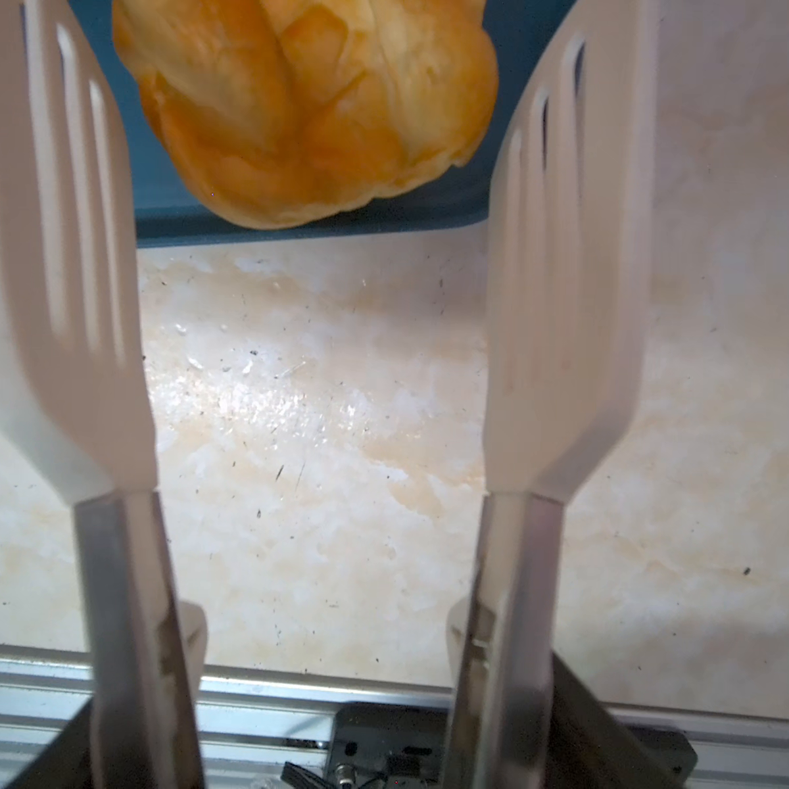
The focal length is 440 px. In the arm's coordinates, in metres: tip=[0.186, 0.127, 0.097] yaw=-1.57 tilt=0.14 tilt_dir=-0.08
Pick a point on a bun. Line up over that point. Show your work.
Bun: at (308, 109)
Where the gripper would land: (324, 440)
Gap right in the image ≈ -0.003 m
Gap up in the image ≈ 0.101 m
Image right, in the arm's axes = (cos(yaw), sin(yaw)) = (cos(-1.57), sin(-1.57)) = (0.001, -1.000)
Image up, in the arm's axes = (-sin(yaw), cos(yaw)) = (1.000, 0.001)
Move = gap right × image right + gap up × image up = -0.003 × (0.001, -1.000) + 0.101 × (1.000, 0.001) = (0.101, 0.003) m
New position = tip + move = (0.186, 0.127) + (0.101, 0.003) = (0.287, 0.130) m
Length of the move = √(0.101² + 0.003²) = 0.101 m
Already lined up (within 0.02 m)? 0.101 ≥ 0.02, so no
